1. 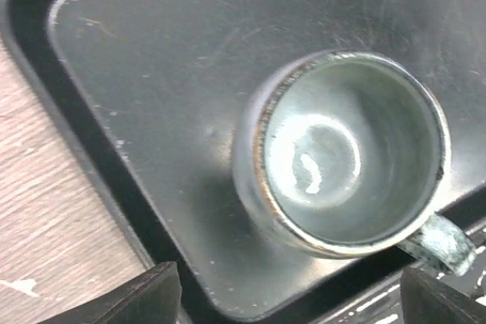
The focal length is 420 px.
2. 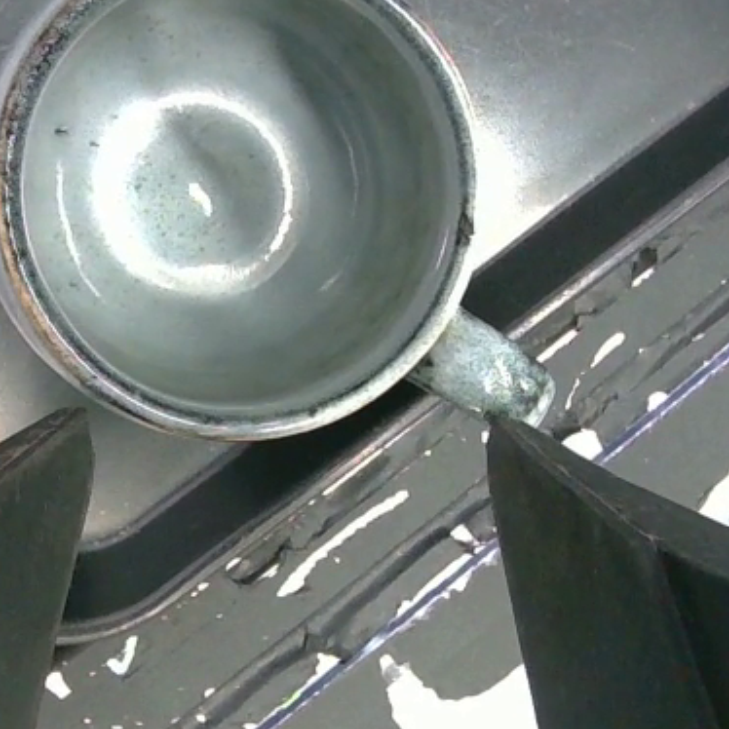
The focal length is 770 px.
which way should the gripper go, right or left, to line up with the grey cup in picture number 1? right
